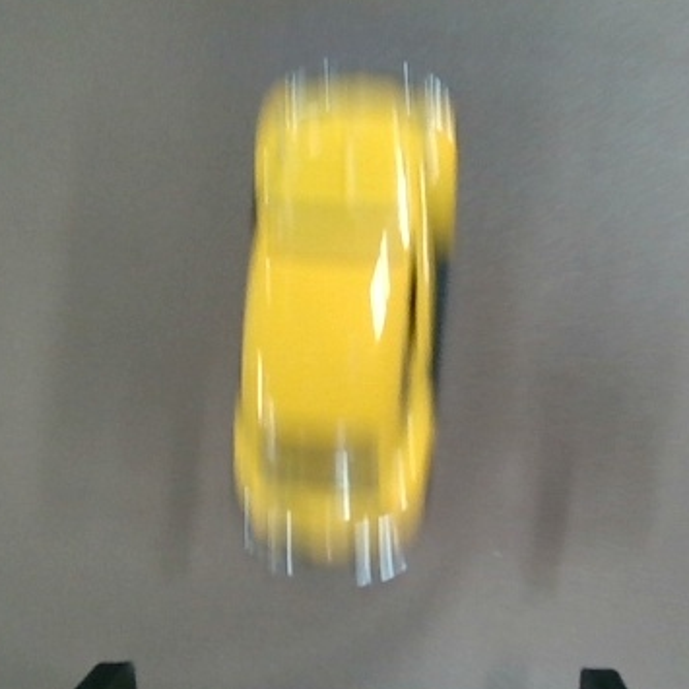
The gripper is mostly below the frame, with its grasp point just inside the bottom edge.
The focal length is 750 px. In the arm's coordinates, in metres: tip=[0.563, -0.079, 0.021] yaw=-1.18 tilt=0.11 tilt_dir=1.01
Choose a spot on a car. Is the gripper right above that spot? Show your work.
Car: at (344, 404)
Where the gripper would land: (378, 640)
Offset right in the picture: about 0.000 m
Offset up in the picture: about 0.061 m
Picture right, in the arm's axes = (cos(yaw), sin(yaw)) = (cos(-1.18), sin(-1.18)) = (0.381, -0.925)
Picture up, in the arm's axes = (-sin(yaw), cos(yaw)) = (0.925, 0.381)
Move = offset right * picture right + offset up * picture up = 0.000 * (0.381, -0.925) + 0.061 * (0.925, 0.381) = (0.056, 0.023) m
Goal = tip + move = (0.563, -0.079) + (0.056, 0.023) = (0.619, -0.056) m
Distance to move = sqrt(0.056^2 + 0.023^2) = 0.061 m
Lined up (within 0.02 m)? 0.061 >= 0.02, so no
